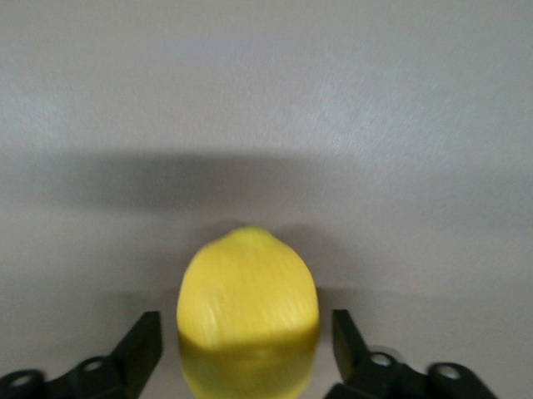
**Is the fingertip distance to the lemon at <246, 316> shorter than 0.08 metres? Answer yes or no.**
yes

